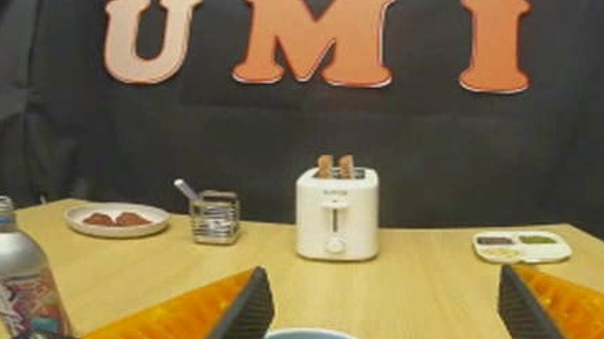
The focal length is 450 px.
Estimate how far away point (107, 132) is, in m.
0.97
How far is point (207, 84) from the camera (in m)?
0.96
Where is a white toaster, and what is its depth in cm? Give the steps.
Position in the image: (337, 201)
Edge pixels: (297, 214), (378, 214)
Size in pixels = 378 - 297 = 81 px
Physical size ~ 12.0 cm
Distance from the camera = focal length * physical size / size in pixels = 450 * 12.0 / 81 = 66.7 cm
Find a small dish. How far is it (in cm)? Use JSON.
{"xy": [87, 212], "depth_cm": 74.4}
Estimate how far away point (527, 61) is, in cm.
92.7
